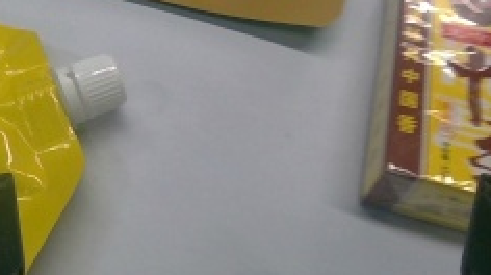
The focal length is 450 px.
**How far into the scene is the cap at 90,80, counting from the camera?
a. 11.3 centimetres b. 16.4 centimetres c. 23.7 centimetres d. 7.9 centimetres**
b

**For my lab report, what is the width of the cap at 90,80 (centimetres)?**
2.2 centimetres

